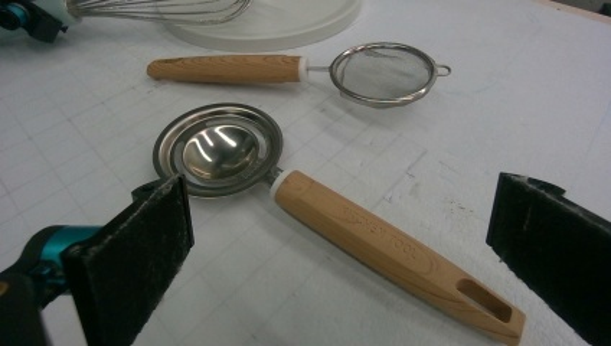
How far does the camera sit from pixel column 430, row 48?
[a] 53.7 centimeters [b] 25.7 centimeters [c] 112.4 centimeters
b
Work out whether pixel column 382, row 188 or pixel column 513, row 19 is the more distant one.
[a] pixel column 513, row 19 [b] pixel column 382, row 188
a
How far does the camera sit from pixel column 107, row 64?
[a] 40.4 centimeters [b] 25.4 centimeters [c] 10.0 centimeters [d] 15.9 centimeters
b
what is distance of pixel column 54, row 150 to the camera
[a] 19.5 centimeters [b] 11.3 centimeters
a
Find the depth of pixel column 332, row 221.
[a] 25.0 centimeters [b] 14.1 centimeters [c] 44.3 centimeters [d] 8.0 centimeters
b
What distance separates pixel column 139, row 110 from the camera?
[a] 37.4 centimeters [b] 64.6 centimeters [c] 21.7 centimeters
c
